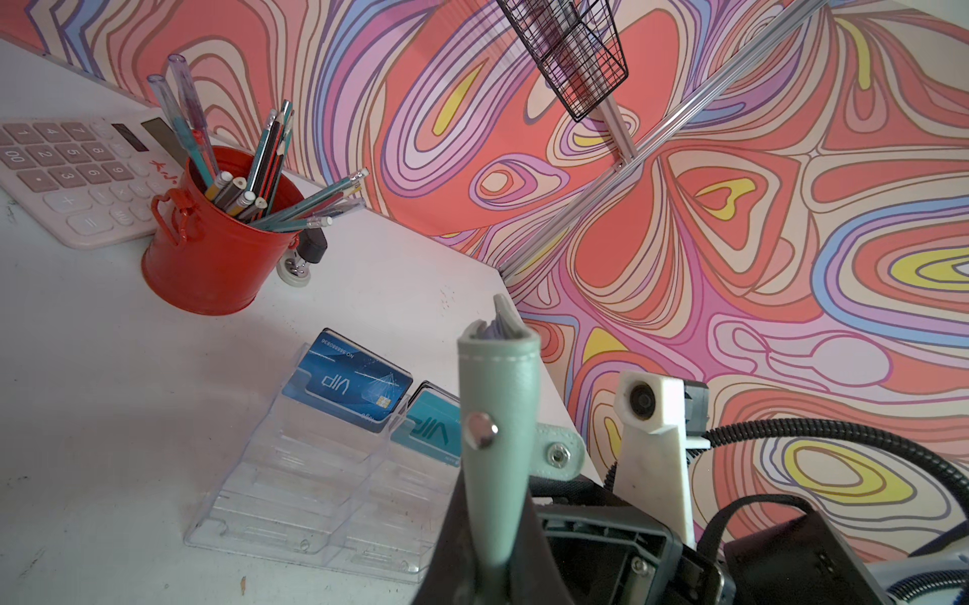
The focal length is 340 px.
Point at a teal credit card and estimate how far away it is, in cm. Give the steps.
Location: (429, 431)
Edge pixels: (423, 454), (449, 393)
Apparent span = sqrt((449 - 423)^2 + (454 - 393)^2) = 66 px
True span ≈ 6.1 cm
Distance = focal length * true span / apparent span = 340 * 6.1 / 66 = 31.4 cm
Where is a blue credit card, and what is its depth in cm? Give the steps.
Location: (348, 383)
Edge pixels: (302, 359), (394, 410)
Apparent span = sqrt((394 - 302)^2 + (410 - 359)^2) = 105 px
True span ≈ 8.7 cm
Distance = focal length * true span / apparent span = 340 * 8.7 / 105 = 28.2 cm
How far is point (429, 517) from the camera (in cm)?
37.1
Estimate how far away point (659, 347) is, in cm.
76.6
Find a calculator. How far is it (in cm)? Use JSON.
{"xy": [86, 171], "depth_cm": 29.3}
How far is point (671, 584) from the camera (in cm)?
16.5
